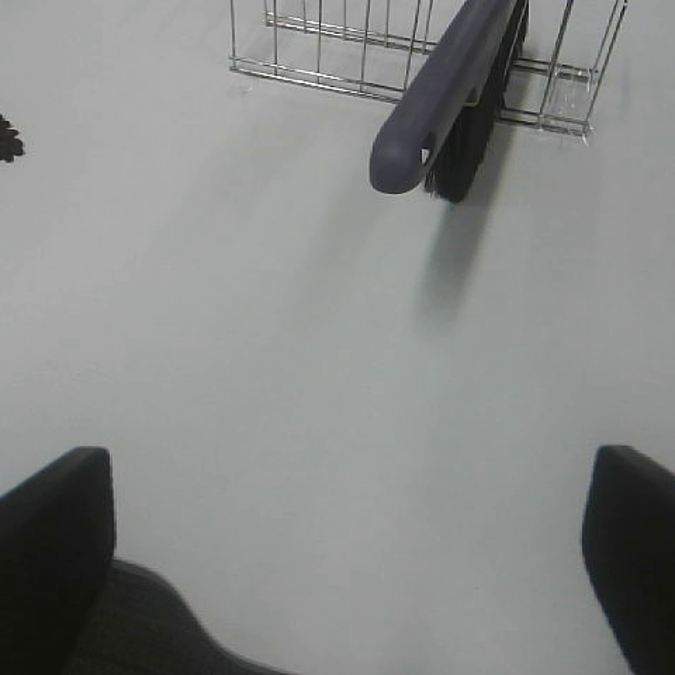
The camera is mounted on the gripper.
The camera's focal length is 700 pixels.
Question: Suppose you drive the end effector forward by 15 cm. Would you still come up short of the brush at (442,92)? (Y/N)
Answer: Y

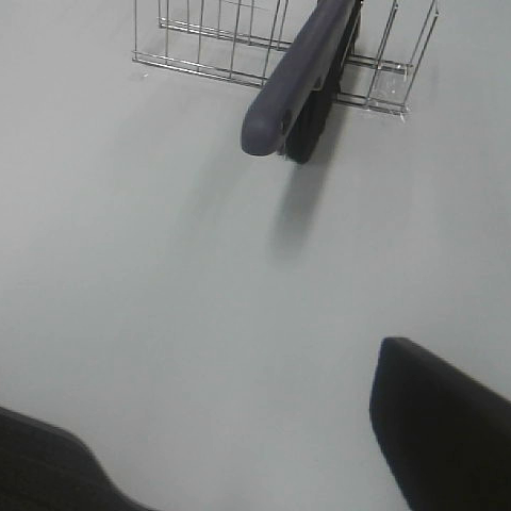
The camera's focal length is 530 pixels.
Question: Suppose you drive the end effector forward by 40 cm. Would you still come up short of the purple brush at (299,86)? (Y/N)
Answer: N

